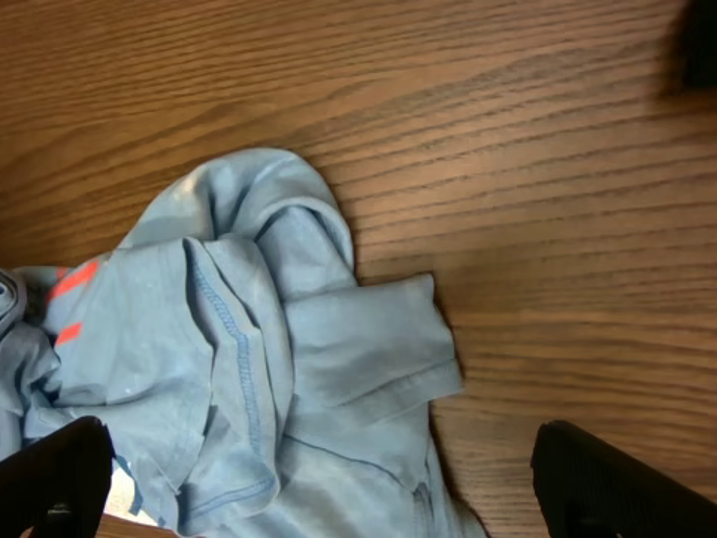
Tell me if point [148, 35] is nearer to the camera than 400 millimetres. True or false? True
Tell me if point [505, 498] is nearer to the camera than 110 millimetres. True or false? False
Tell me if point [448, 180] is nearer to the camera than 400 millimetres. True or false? True
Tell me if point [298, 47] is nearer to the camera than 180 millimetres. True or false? False
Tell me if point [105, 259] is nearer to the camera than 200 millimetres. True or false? False
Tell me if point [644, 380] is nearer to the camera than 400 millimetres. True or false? True
